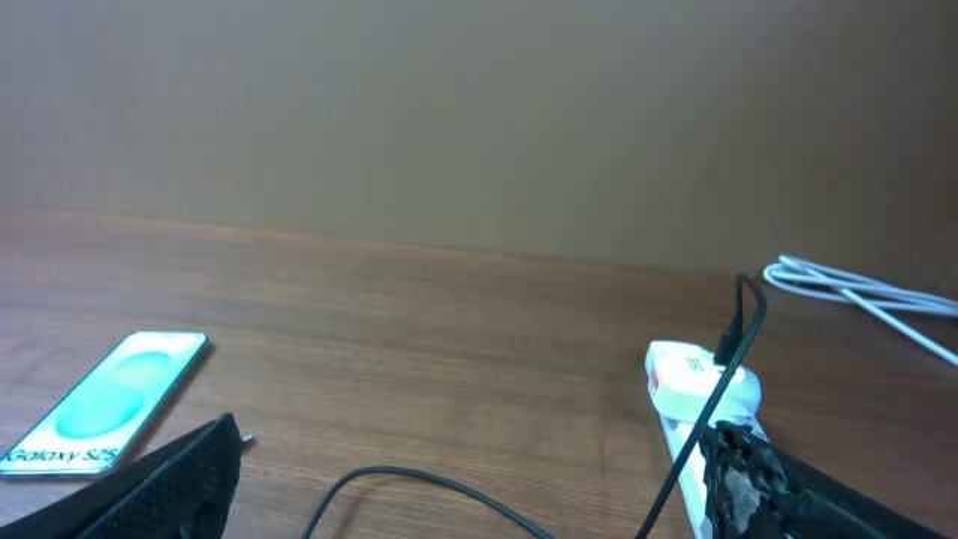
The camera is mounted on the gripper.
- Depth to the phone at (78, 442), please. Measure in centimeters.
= 30.6
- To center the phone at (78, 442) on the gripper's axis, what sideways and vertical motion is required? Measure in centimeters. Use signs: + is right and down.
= (-25.3, 15.7)
